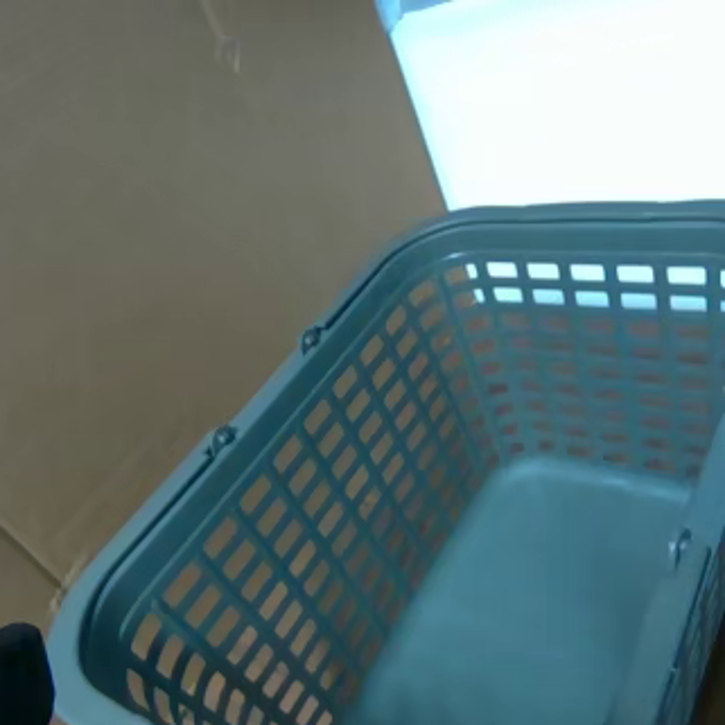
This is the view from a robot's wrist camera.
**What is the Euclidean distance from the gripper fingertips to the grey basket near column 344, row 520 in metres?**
Around 0.448 m

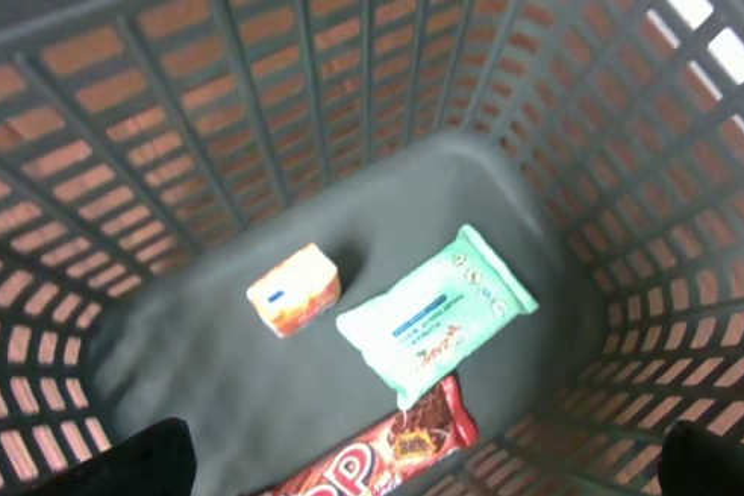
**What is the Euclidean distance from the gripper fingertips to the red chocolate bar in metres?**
Around 0.264 m

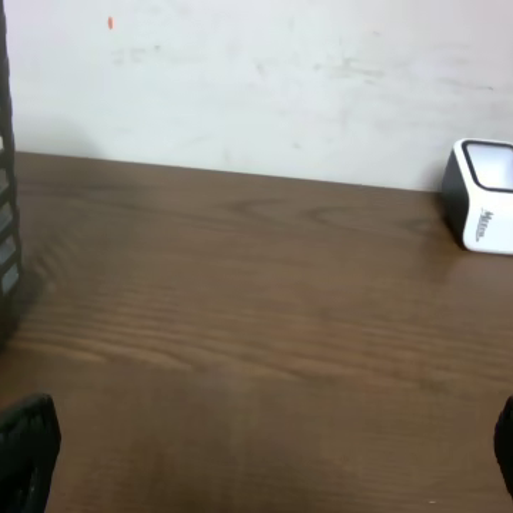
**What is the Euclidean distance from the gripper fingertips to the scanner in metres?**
Around 0.441 m

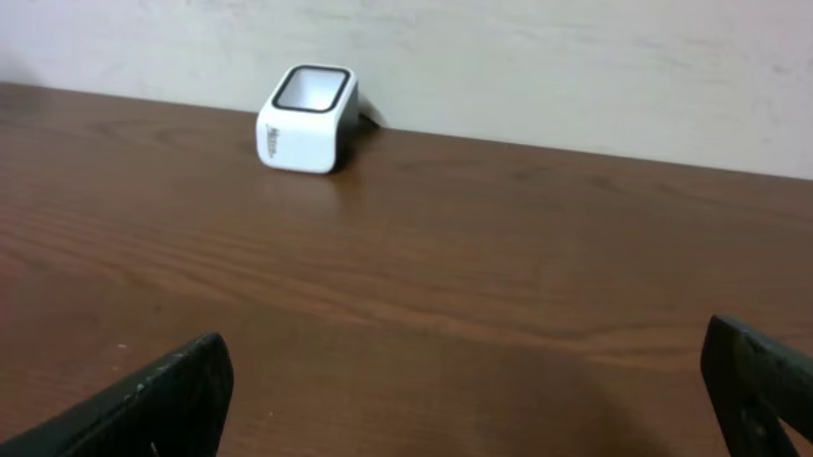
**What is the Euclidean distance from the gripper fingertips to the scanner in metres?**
Around 0.424 m

